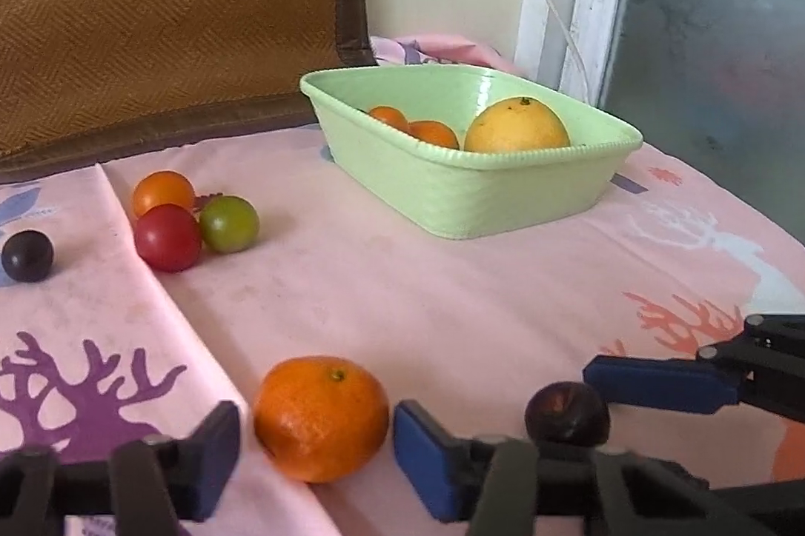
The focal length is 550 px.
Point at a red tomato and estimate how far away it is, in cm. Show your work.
Location: (168, 242)
Edge pixels: (168, 203), (168, 271)
Span in the image = 271 − 203 = 68 px
Actual span ≈ 3.0 cm
Distance = focal length × actual span ÷ span in the image = 550 × 3.0 ÷ 68 = 24.3 cm
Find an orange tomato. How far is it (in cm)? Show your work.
Location: (156, 189)
Edge pixels: (132, 196), (193, 188)
Span in the image = √((193 − 132)² + (196 − 188)²) = 62 px
Actual span ≈ 3.1 cm
Distance = focal length × actual span ÷ span in the image = 550 × 3.1 ÷ 62 = 27.5 cm
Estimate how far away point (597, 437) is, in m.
0.156
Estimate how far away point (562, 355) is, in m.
0.207
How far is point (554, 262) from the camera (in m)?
0.261
